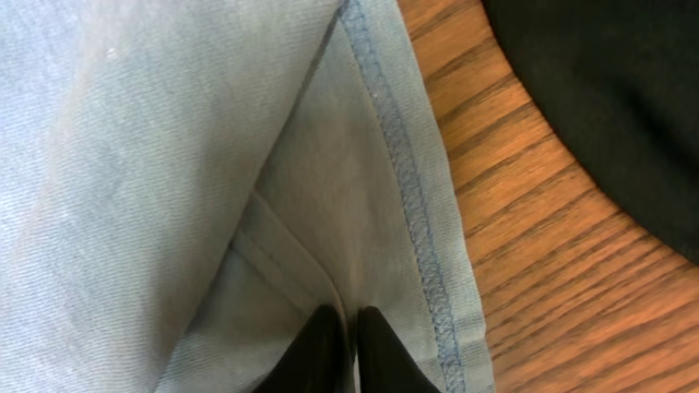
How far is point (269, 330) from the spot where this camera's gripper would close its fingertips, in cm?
2.1

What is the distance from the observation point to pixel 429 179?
0.298ft

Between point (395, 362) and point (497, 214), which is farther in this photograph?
point (497, 214)

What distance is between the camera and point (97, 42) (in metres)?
0.08

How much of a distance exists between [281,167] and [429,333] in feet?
0.20

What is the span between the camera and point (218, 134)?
8.4 centimetres

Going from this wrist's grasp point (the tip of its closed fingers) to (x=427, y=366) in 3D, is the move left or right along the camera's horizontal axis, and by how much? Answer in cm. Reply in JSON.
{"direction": "right", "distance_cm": 2.3}

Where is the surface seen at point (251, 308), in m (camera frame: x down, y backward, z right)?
(0.030, -0.093, -0.025)

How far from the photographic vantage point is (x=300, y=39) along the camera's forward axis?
82mm

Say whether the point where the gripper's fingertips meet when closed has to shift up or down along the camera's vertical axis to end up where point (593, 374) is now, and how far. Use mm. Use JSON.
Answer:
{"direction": "down", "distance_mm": 21}

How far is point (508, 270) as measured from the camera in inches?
3.94

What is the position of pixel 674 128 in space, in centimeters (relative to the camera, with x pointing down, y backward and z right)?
(-1.7, -8.7, 8.1)

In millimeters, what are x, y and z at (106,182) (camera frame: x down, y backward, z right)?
(-3, -83, -57)

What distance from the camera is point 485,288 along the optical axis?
100mm

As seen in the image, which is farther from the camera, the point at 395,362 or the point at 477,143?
the point at 477,143

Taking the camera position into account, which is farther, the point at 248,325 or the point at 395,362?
the point at 248,325

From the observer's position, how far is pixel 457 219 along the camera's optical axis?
0.09m

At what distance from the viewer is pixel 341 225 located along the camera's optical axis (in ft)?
0.30

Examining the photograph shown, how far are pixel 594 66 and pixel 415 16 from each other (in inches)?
1.84

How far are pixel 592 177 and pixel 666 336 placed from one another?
0.195 ft

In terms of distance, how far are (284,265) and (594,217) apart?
0.09m

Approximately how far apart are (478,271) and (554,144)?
0.04m

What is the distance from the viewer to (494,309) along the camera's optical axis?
10.2cm

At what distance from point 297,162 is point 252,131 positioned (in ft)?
0.04

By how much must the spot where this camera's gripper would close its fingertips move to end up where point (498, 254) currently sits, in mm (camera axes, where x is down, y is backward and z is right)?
(-18, -4, 43)
